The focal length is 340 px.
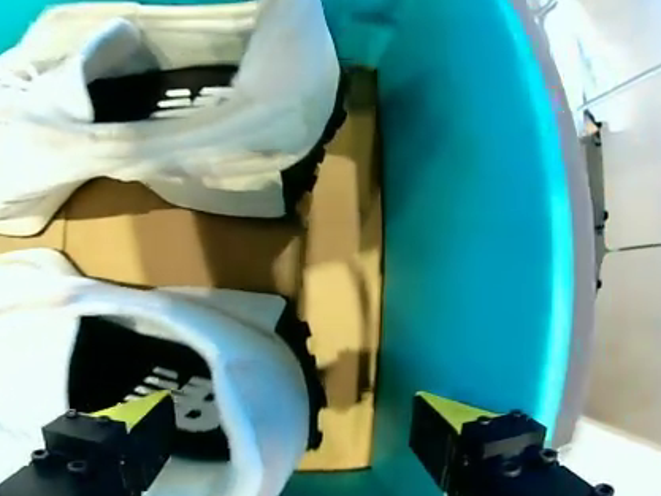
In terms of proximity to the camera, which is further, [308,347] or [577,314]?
[577,314]

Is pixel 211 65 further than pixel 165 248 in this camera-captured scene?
No

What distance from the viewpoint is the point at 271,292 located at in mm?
193

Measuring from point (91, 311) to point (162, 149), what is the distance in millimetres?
64

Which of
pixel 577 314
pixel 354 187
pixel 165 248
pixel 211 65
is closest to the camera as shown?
pixel 211 65

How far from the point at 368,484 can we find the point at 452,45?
0.241 meters

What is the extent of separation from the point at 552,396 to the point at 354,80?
220mm

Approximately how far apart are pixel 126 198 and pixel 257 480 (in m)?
0.183

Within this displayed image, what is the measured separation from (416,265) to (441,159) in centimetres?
5.4

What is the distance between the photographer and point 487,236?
0.108m

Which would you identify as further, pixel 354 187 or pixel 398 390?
pixel 354 187

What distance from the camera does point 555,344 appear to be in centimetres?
7.4

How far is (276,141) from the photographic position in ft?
0.422

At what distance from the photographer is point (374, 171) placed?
0.697ft

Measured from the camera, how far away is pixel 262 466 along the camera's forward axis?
71 millimetres

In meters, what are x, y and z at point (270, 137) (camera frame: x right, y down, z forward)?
(-0.023, -0.043, 0.124)

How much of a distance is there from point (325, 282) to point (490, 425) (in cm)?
13.9

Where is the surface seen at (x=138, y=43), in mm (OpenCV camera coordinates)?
(-88, -101, 120)

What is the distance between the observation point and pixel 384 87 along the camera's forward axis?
20.7 cm

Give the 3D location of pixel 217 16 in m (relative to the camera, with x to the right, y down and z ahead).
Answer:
(-0.046, -0.103, 0.115)

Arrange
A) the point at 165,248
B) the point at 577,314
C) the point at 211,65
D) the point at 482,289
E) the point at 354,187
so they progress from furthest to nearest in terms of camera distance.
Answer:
the point at 577,314 > the point at 354,187 > the point at 165,248 > the point at 211,65 > the point at 482,289

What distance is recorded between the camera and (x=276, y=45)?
8.8 cm

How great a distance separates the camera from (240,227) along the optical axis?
194 mm
